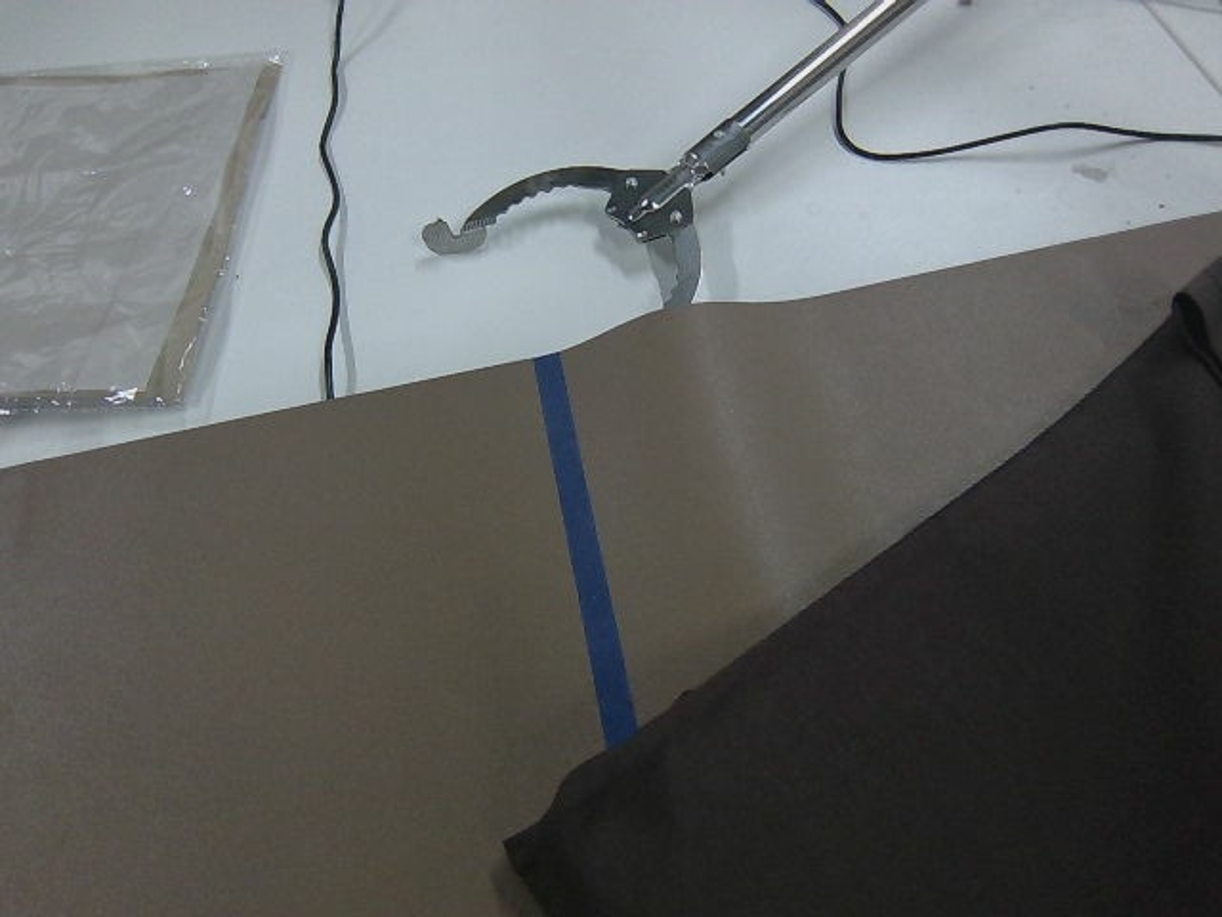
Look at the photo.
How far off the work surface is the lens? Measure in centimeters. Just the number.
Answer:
36.3
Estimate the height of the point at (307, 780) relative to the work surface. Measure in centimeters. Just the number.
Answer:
10.1
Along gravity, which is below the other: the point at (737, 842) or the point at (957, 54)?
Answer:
point at (957, 54)
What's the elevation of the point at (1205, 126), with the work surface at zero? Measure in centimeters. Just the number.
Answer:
0.0
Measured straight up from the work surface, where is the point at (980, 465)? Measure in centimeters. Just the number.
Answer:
10.1
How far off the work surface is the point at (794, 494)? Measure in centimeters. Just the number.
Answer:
10.3
